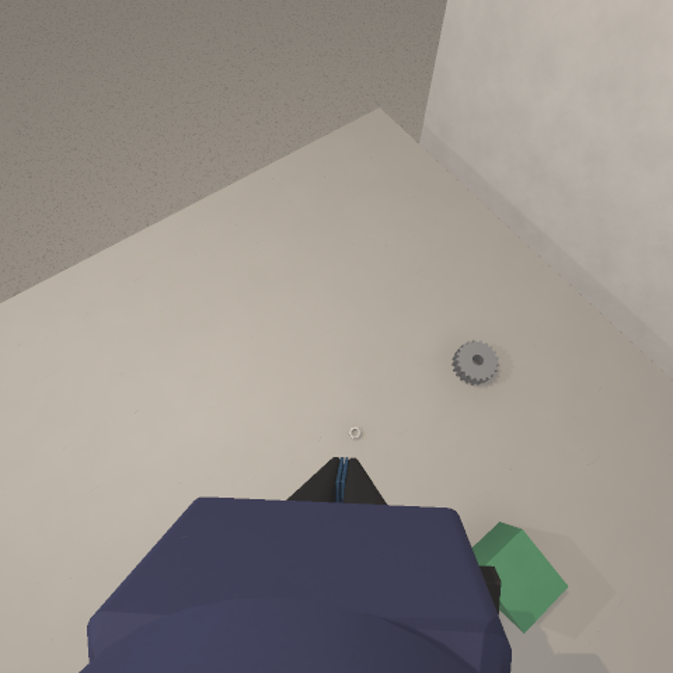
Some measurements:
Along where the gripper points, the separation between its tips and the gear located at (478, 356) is 31.2 centimetres.
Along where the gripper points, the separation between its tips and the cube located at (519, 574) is 17.1 centimetres.
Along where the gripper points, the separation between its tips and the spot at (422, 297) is 36.8 centimetres.
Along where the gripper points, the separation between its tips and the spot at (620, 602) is 21.2 centimetres.
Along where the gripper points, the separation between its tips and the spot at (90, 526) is 21.6 centimetres.
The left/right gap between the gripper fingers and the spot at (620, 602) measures 27.4 centimetres right.
